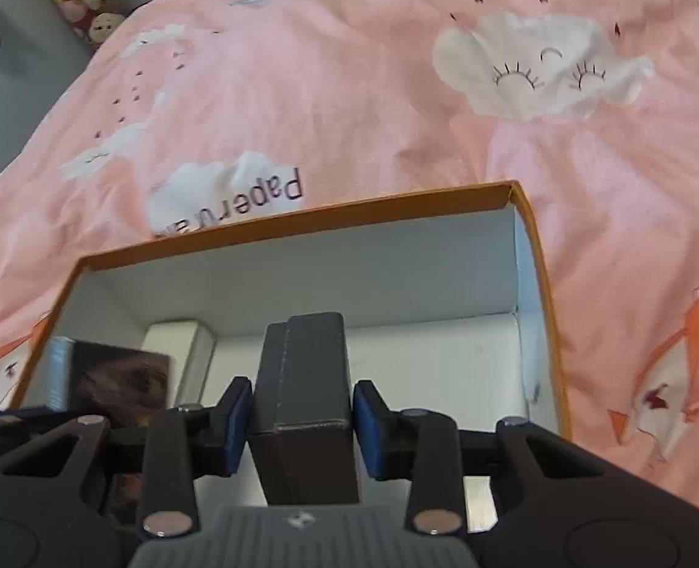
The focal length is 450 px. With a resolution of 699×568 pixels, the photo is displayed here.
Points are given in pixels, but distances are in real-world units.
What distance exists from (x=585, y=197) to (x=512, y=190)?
96 millimetres

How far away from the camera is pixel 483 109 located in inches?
14.81

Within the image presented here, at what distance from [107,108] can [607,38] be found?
2.389 ft

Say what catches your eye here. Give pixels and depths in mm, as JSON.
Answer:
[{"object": "dark grey box", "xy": [306, 396], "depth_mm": 127}, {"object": "pink bedspread", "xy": [374, 71], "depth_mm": 361}]

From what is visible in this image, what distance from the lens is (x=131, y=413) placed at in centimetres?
18.7

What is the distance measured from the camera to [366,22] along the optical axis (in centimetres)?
39.5

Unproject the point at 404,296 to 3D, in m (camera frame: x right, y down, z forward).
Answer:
(0.036, 0.008, 0.296)

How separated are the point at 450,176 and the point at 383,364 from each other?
14.4 cm

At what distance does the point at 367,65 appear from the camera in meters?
0.365

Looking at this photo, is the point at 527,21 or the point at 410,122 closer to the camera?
the point at 410,122

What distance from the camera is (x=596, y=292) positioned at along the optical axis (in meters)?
0.252

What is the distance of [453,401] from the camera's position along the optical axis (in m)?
0.278

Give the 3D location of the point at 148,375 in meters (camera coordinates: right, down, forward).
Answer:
(-0.098, 0.045, 0.207)

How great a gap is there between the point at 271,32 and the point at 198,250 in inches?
10.72

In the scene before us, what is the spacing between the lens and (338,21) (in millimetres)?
395

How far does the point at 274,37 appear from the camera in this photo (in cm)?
41.0

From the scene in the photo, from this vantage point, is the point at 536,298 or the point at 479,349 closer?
the point at 536,298

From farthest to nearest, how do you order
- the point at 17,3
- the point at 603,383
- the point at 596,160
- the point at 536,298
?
the point at 17,3 → the point at 596,160 → the point at 603,383 → the point at 536,298
